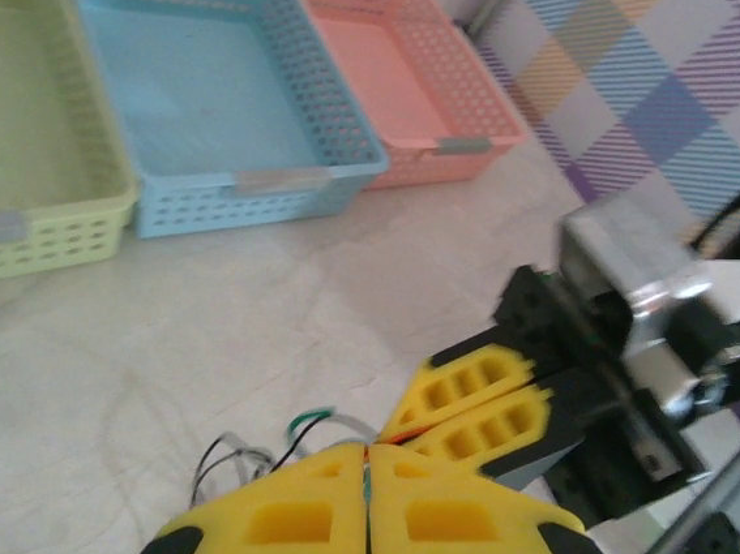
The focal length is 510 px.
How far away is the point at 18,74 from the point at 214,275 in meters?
0.23

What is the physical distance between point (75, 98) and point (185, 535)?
0.42 meters

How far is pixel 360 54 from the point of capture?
0.65 m

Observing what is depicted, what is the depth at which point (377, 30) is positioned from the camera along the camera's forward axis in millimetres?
691

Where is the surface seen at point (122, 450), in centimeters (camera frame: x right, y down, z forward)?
(-15.4, 10.8, 31.5)

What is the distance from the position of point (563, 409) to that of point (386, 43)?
0.62 meters

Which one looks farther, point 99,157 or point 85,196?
point 85,196

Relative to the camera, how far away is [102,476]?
0.30m

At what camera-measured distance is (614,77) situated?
0.72 m

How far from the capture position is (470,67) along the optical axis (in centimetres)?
60.8

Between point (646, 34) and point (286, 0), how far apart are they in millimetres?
485

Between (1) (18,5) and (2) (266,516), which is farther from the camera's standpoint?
(1) (18,5)

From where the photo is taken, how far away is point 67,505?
289 mm

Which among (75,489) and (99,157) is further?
(99,157)

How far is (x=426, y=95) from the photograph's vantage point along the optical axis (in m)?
0.66

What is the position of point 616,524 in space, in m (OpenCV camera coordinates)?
(0.221, 0.222, 0.457)

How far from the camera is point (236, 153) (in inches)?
18.64

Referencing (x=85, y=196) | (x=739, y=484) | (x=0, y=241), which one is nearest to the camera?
(x=0, y=241)

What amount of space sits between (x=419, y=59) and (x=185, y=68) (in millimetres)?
306

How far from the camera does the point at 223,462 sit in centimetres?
33.8

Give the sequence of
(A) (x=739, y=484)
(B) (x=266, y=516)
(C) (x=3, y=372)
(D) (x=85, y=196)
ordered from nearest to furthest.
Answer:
(B) (x=266, y=516), (C) (x=3, y=372), (D) (x=85, y=196), (A) (x=739, y=484)

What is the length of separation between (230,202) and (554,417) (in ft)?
0.95

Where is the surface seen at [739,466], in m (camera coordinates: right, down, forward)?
(0.415, 0.213, 0.576)
